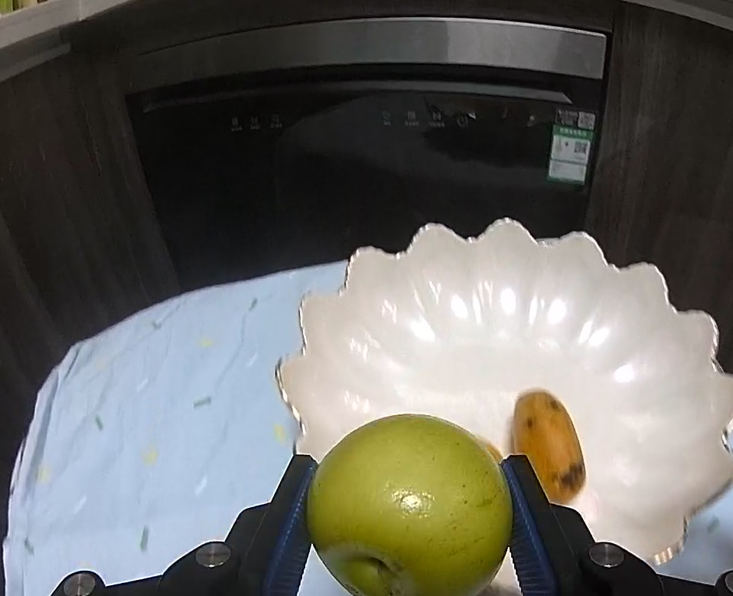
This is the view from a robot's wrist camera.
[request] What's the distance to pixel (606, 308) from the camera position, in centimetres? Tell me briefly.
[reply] The z-distance from the camera to pixel (606, 308) is 32.7 centimetres.
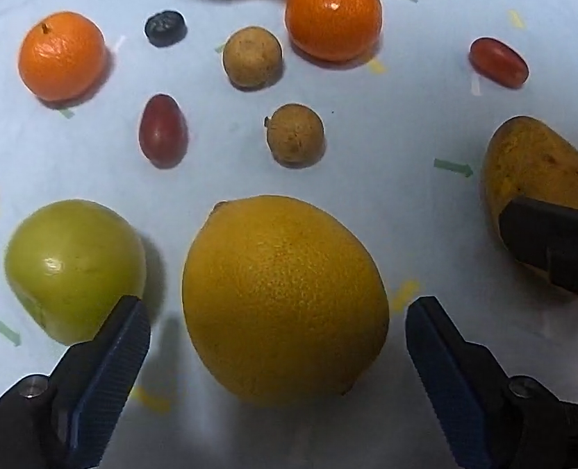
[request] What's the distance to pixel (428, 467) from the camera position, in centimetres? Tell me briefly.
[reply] The z-distance from the camera to pixel (428, 467) is 11.9 centimetres.
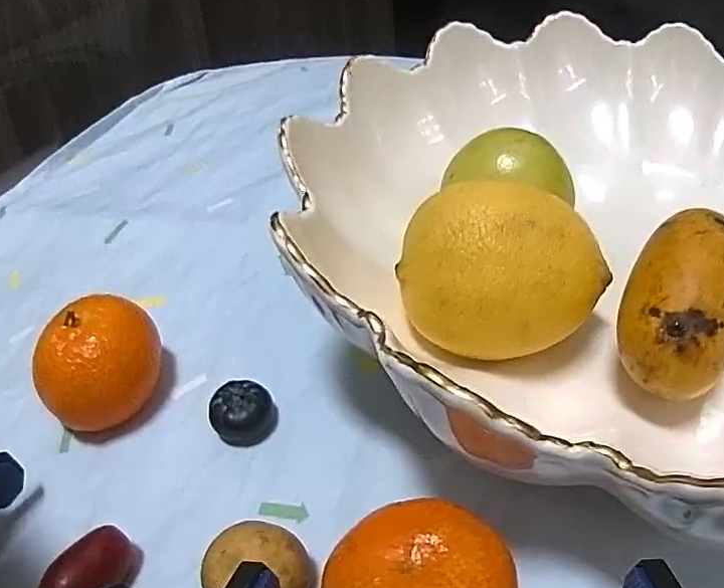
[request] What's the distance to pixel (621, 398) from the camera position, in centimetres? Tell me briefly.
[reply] The z-distance from the camera to pixel (621, 398) is 17.4 centimetres.
